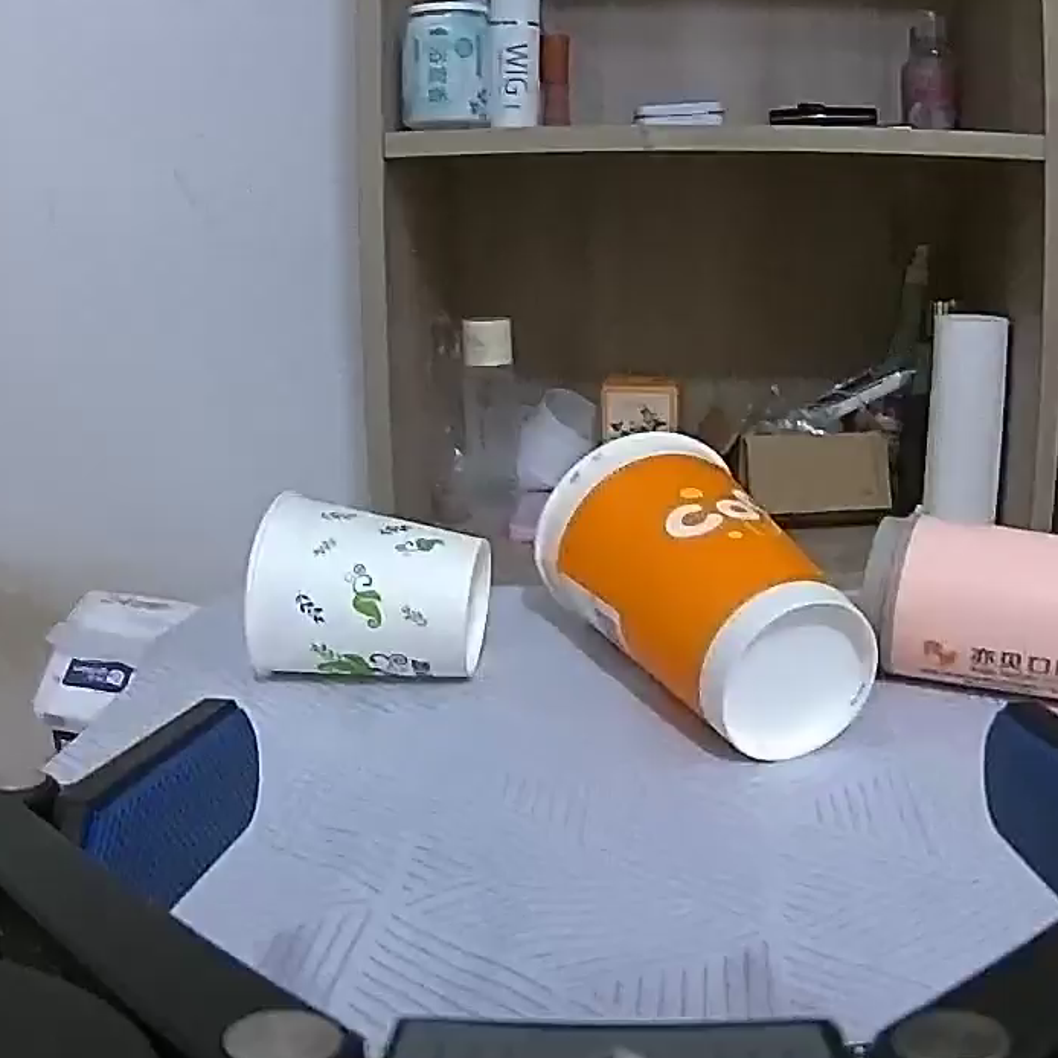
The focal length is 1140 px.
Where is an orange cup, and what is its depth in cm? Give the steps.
Position in the image: (695, 619)
Endpoints: (645, 672), (773, 521)
Size in pixels = sqrt((773 - 645)^2 + (672 - 521)^2) = 198 px
Physical size ≈ 6.8 cm
Distance from the camera = focal length * physical size / size in pixels = 1140 * 6.8 / 198 = 39.2 cm
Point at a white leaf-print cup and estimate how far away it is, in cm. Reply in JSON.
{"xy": [368, 612], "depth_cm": 39.4}
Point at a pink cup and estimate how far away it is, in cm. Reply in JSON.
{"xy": [1023, 627], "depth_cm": 38.6}
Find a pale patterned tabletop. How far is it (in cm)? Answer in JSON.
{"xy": [596, 878], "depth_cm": 29.5}
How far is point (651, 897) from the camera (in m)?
0.286
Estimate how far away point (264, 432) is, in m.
1.161
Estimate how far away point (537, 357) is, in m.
1.041
